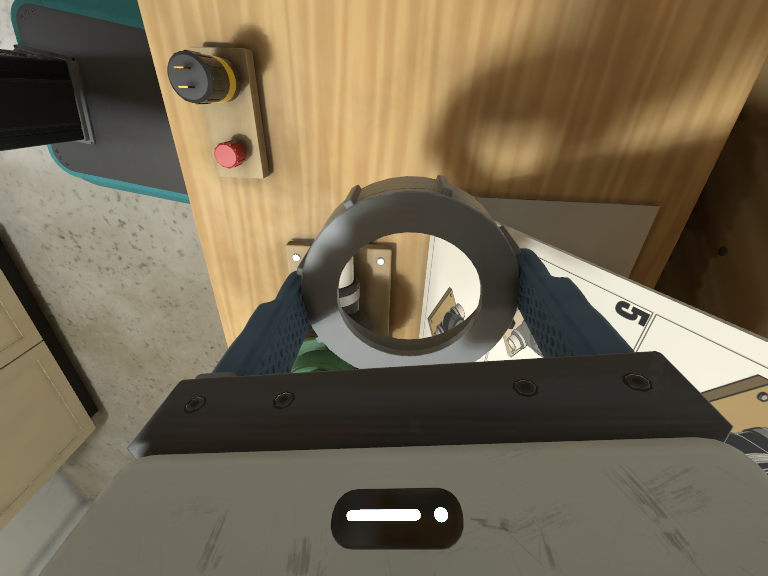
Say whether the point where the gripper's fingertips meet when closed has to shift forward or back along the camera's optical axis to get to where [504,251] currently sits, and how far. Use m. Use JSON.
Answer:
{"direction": "back", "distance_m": 0.031}

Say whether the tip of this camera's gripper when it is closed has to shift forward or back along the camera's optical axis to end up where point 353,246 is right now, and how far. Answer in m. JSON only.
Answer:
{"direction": "back", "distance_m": 0.028}

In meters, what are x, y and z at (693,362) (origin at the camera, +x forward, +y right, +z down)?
(0.147, 0.135, 0.033)

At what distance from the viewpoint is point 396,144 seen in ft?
0.91

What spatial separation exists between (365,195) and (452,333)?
8.8 centimetres

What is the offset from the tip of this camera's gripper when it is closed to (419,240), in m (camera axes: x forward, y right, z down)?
(0.155, 0.022, -0.040)

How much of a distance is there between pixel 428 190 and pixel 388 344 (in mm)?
89

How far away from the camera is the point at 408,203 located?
125 mm

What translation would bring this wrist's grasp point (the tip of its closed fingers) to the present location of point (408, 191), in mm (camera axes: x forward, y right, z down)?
(-40, -3, -30)

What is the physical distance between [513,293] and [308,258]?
0.09 metres

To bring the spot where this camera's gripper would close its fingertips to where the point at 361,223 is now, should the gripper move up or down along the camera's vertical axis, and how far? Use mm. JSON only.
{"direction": "up", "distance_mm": 20}

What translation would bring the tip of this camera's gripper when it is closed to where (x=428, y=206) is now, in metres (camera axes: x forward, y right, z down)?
(-0.038, 0.005, -0.025)

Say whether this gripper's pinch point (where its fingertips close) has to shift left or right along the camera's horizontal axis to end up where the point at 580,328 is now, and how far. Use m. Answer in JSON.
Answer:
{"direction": "right", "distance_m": 0.046}

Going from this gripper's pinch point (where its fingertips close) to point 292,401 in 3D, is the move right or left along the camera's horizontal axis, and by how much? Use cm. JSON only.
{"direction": "left", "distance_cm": 3.1}

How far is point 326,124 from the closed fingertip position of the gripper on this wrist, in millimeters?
178

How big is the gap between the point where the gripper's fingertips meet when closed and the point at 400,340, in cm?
4.1

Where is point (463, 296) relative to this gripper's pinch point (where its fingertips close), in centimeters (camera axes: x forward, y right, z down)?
(12.0, 5.5, 1.2)

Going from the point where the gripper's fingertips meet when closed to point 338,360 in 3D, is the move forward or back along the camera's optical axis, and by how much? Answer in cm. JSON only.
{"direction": "forward", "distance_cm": 10.4}

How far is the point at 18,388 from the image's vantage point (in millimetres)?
1308

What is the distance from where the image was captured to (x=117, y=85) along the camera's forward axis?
2.512ft
